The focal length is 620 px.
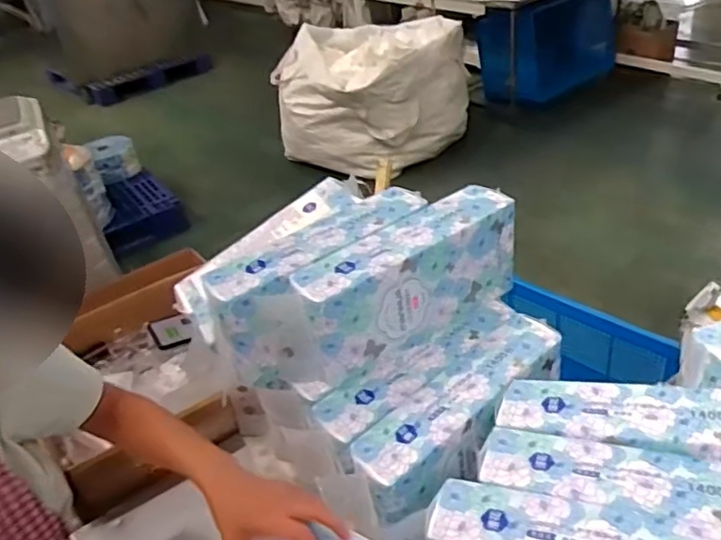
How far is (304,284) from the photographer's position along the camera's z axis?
2.715 ft

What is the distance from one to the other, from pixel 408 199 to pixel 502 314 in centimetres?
23.2

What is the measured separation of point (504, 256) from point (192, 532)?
61.6cm

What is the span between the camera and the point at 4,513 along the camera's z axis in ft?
2.17

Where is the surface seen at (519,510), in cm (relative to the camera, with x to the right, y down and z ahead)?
(17.8, 26.9, 67.5)

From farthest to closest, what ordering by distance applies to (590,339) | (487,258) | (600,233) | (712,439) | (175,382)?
(600,233) > (590,339) > (175,382) > (487,258) > (712,439)

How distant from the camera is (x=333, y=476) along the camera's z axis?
852mm

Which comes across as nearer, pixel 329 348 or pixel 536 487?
pixel 536 487

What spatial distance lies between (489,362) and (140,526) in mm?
569

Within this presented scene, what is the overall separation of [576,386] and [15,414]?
667mm

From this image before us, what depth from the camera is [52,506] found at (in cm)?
71.0

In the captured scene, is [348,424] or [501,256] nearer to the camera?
[348,424]

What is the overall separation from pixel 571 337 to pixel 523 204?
2.665ft

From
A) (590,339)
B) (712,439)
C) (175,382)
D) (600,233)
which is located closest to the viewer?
(712,439)

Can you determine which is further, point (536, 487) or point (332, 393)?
point (332, 393)

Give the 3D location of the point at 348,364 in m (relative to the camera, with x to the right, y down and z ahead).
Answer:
(-0.014, 0.131, 0.849)

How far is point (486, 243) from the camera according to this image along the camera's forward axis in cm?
92.1

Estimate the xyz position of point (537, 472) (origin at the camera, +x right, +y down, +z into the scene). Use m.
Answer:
(0.210, 0.240, 0.712)

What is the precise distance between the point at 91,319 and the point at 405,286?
0.63m

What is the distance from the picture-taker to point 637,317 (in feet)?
8.35

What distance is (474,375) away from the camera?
85.0cm

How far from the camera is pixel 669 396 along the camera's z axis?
74.4 cm

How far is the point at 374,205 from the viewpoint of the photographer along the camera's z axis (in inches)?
38.29
